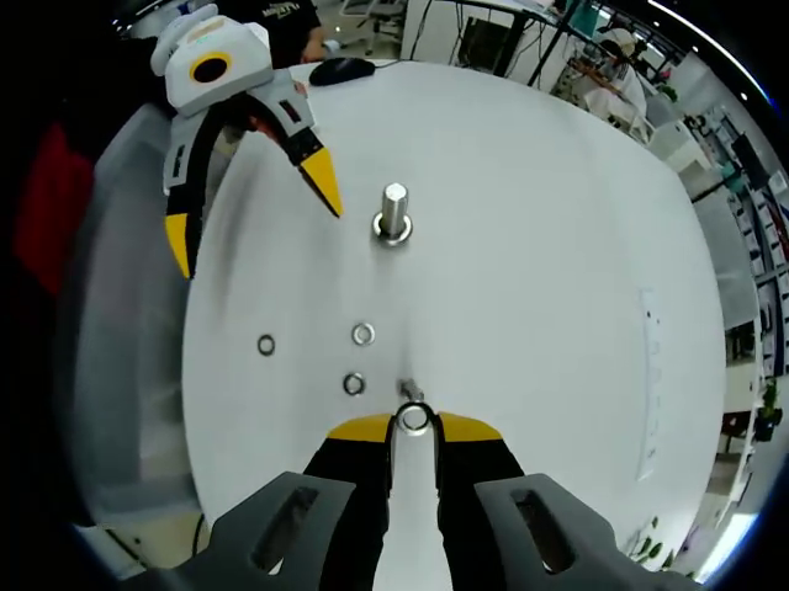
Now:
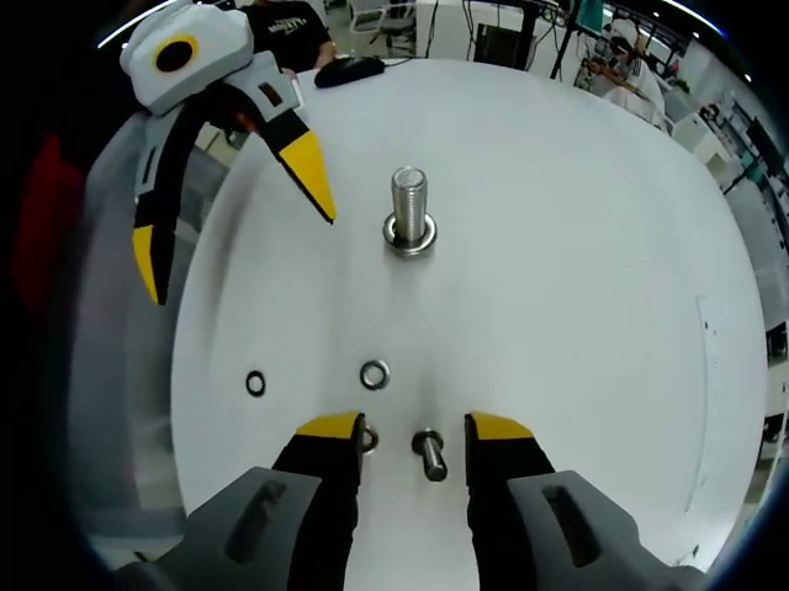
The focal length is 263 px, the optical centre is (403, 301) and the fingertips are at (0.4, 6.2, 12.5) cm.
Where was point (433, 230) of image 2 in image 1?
[409, 227]
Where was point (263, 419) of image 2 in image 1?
[271, 376]
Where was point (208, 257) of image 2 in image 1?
[217, 240]
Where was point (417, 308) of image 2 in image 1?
[396, 286]
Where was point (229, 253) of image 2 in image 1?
[237, 235]
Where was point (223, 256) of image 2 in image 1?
[231, 239]
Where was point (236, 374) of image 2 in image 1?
[248, 338]
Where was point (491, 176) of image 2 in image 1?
[461, 180]
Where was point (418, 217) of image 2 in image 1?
[399, 216]
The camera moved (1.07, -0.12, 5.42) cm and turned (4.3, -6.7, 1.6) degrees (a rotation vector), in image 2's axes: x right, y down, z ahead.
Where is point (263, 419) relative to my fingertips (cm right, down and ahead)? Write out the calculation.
Same point in image 1: (271, 376)
Lens distortion: too large to triangulate
Estimated depth ~ 15.2 cm
Right of the camera ~ -9.9 cm
Down from the camera ~ 8.3 cm
Offset = (right, down, depth) - fingertips = (-9.9, 8.3, 15.2) - (0.4, 6.2, 12.5) = (-10.3, 2.1, 2.7) cm
Is that point where the fingertips would close? no
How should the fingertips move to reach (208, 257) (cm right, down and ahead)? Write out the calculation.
Same point in image 1: (217, 240)
Lens distortion: large, but it mostly cancels out here
Without the rotation = (217, 240) rotated by (-4.3, 6.7, -1.6) degrees = (261, 268)
Shift in x = 261 - 208 = 53 px
Pixels from centre = 261 - 403 = -142 px
Depth = (focal length * move right - pixels from centre * move ahead) / shift = (263 * 1.07 - (-142) * 5.42) / 53 = (281.41 - (-769.64)) / 53 = 1051.05 / 53 = 19.8 cm
Right of the camera ~ -18.6 cm
Down from the camera ~ -4.1 cm
Offset = (right, down, depth) - fingertips = (-18.6, -4.1, 19.8) - (0.4, 6.2, 12.5) = (-19.0, -10.3, 7.3) cm
Is that point where the fingertips would close? no
